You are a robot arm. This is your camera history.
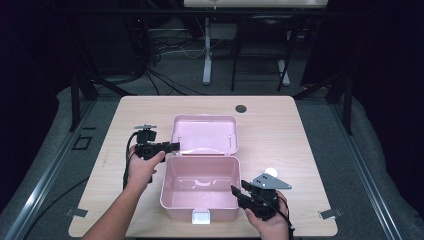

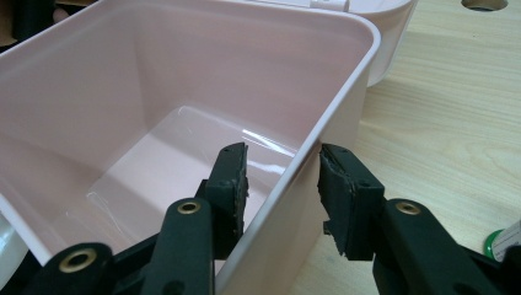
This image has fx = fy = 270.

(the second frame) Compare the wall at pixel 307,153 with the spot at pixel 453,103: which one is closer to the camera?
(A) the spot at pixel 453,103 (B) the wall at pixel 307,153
B
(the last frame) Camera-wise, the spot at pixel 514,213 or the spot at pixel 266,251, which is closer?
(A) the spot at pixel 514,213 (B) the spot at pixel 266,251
B
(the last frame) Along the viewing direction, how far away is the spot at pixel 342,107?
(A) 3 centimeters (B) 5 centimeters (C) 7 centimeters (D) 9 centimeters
D
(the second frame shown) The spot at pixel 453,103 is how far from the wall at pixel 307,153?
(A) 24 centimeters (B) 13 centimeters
A
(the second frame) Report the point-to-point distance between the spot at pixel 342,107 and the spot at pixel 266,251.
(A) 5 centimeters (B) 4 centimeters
A
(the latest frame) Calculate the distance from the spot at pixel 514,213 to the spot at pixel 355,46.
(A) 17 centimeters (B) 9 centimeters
A
